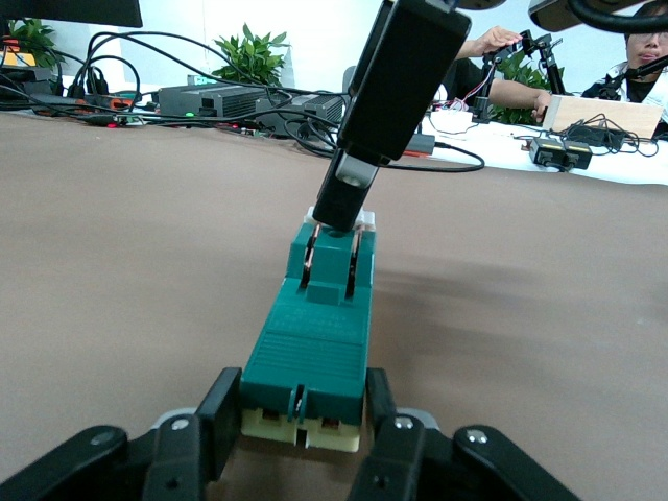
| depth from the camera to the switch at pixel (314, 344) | 0.156 meters. |
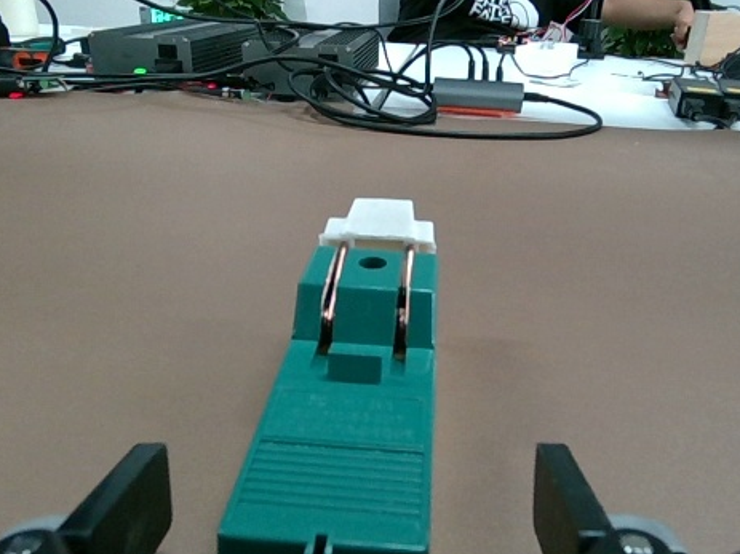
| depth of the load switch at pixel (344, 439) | 0.151 meters. |
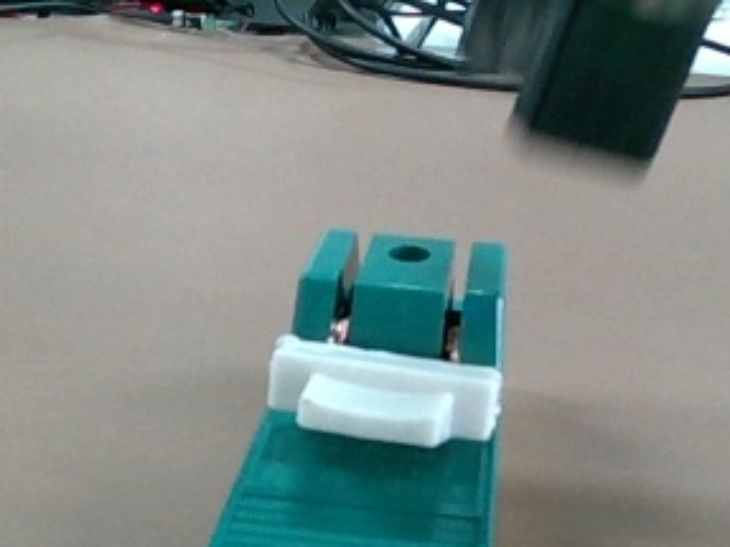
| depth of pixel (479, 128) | 0.474 meters. |
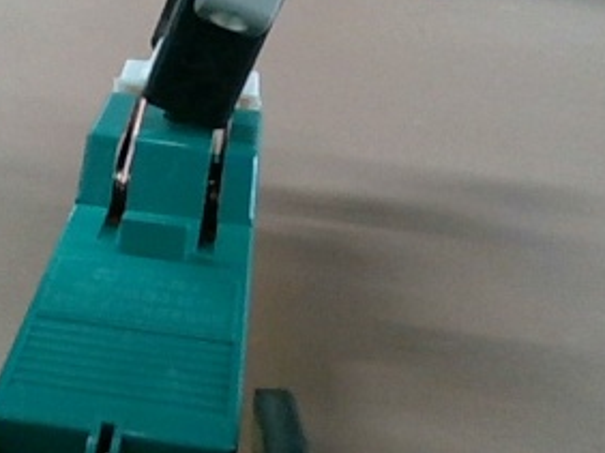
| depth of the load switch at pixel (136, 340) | 0.156 meters. |
